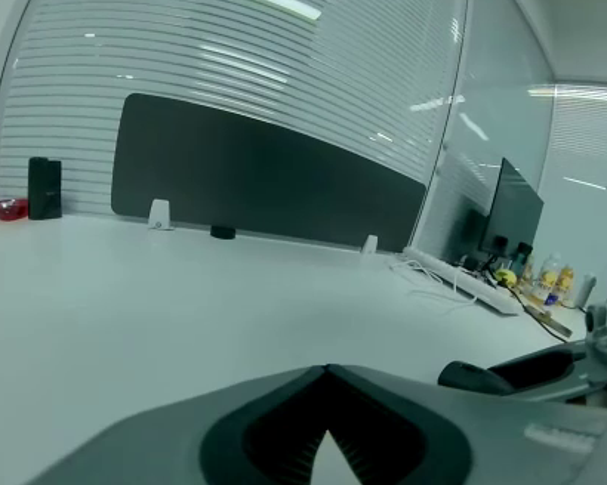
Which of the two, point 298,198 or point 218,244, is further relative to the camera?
point 298,198

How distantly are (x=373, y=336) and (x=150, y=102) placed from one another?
1.756 feet

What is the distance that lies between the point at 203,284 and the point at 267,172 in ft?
0.956

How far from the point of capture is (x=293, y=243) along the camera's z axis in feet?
1.780

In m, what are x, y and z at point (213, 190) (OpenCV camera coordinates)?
(-0.183, -0.109, 0.440)

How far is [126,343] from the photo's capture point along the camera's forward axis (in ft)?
0.469

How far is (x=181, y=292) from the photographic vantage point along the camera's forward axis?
0.235m

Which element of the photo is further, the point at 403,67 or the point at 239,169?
the point at 403,67

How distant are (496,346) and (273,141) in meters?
0.557

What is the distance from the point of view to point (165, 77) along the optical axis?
1.164 feet

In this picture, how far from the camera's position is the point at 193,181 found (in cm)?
42.0

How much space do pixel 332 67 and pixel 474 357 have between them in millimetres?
642

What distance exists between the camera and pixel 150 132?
1.180 feet

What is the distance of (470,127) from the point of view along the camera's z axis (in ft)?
2.244

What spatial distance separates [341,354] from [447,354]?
147 mm

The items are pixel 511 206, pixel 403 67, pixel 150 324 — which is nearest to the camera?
pixel 150 324

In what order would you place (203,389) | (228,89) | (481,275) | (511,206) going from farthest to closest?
1. (511,206)
2. (481,275)
3. (228,89)
4. (203,389)

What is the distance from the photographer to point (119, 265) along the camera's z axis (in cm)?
24.6

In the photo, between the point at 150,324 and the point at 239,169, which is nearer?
the point at 150,324

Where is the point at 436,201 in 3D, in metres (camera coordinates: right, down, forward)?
(0.476, -0.154, 0.728)

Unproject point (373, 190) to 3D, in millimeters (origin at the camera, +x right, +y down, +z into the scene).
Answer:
(187, -143, 574)

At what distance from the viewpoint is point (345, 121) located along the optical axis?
519 millimetres

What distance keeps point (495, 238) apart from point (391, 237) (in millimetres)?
474
